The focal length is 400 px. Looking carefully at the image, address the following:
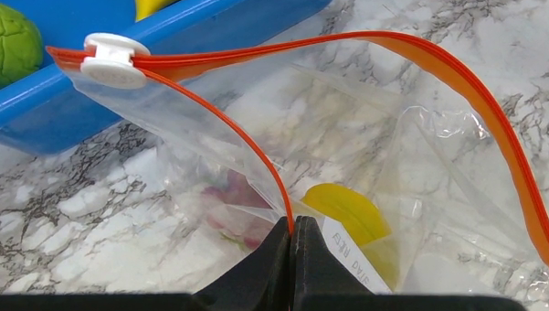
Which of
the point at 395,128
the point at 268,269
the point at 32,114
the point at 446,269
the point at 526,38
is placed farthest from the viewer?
the point at 526,38

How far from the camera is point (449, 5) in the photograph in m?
0.45

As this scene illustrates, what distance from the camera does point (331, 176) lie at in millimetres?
368

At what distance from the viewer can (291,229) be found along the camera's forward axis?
0.418 feet

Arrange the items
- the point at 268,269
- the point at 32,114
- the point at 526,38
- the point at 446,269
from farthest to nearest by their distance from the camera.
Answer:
the point at 526,38 > the point at 446,269 > the point at 32,114 > the point at 268,269

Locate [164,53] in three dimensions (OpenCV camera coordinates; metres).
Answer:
(-0.079, -0.074, 0.301)

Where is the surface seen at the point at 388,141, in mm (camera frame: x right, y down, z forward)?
(114, -14, 386)

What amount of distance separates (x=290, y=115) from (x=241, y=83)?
0.06 m

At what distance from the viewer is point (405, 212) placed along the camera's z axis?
36.1 cm

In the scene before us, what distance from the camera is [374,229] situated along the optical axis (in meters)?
0.29

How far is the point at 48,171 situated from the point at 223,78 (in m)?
0.17

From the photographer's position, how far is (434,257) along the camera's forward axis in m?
0.35

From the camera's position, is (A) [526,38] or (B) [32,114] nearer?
(B) [32,114]

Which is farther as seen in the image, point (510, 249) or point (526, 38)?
point (526, 38)

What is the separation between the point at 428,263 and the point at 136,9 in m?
0.36

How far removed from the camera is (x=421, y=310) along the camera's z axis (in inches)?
1.23

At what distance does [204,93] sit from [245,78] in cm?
4.3

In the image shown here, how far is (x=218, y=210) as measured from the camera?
0.35 m

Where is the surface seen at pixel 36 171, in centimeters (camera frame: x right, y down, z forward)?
(-19.7, 1.4, 35.0)

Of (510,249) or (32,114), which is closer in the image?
(32,114)

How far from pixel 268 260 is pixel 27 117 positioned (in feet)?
0.79

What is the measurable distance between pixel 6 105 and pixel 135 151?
131mm

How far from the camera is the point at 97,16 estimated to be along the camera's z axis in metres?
0.40
